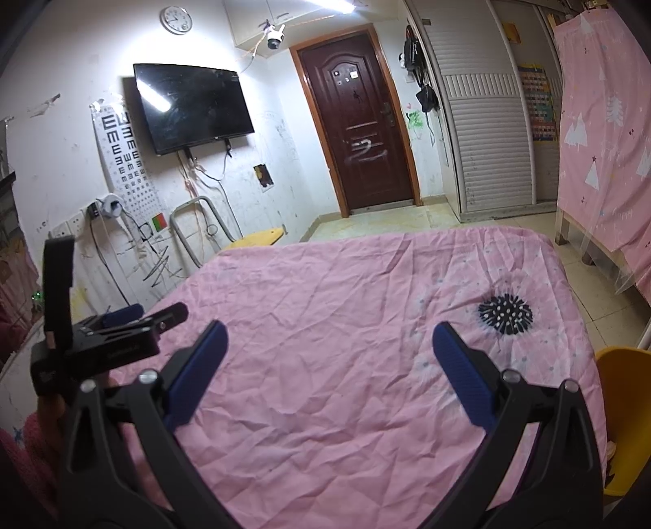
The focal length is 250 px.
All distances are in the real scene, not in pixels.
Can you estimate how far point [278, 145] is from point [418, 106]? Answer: Best guess: 4.6ft.
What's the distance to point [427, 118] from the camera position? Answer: The camera is 6.6ft from point [427, 118].
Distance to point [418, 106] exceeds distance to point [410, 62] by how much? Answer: By about 1.8ft.
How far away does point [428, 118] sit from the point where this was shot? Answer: About 6.5ft from the camera.
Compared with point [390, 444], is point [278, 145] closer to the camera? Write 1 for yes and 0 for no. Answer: 0
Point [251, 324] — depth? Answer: Around 0.8ft.
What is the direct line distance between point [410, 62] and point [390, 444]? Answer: Around 7.1ft.
